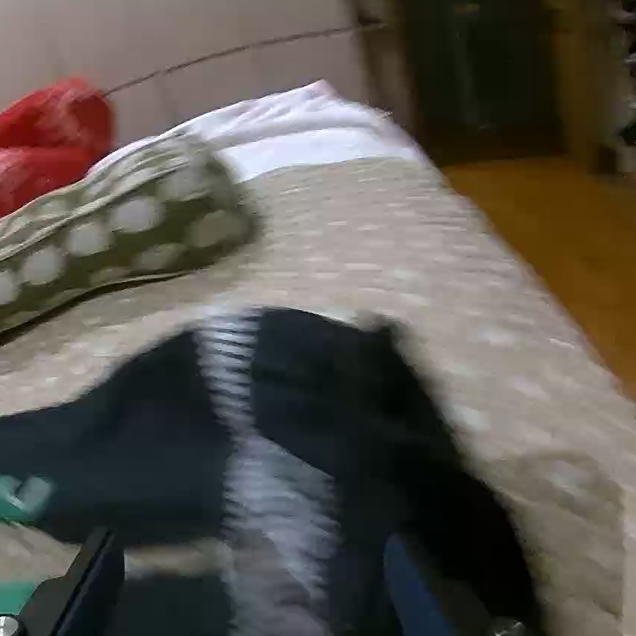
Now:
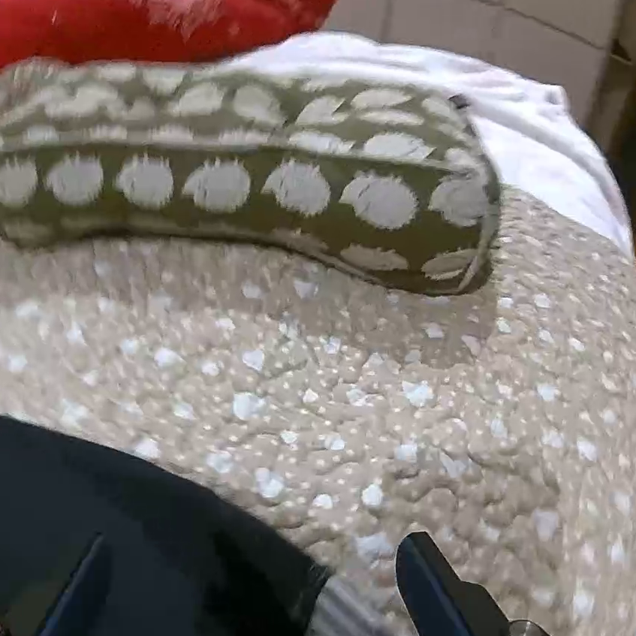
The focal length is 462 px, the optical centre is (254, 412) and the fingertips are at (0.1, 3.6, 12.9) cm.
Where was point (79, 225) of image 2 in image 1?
out of view
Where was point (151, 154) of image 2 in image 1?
out of view
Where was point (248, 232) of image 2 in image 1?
[78, 290]
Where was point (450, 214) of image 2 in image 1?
[184, 195]
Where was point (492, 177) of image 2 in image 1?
[210, 158]
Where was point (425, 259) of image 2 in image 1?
[187, 235]
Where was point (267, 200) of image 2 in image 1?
[70, 256]
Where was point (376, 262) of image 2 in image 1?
[161, 258]
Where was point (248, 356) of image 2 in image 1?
[98, 351]
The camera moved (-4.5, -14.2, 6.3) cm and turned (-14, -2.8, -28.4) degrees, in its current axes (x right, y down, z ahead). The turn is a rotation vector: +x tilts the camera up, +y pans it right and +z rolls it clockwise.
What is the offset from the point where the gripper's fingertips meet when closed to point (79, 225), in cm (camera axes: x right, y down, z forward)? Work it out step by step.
Same point in image 1: out of view, so can't triangulate
Estimated depth ≈ 29.4 cm
Right of the camera ≈ -12.5 cm
Down from the camera ≈ -13.3 cm
From the fingertips = (right, down, depth) − fingertips = (-12.5, -13.3, 29.4) − (0.1, 3.6, 12.9) = (-12.6, -16.9, 16.5) cm
Between the fingers? no
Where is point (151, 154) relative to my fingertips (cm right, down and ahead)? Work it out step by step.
Same point in image 1: out of view, so can't triangulate
Estimated depth ≈ 25.2 cm
Right of the camera ≈ -6.5 cm
Down from the camera ≈ -16.2 cm
From the fingertips = (right, down, depth) − fingertips = (-6.5, -16.2, 25.2) − (0.1, 3.6, 12.9) = (-6.6, -19.8, 12.3) cm
Between the fingers? no
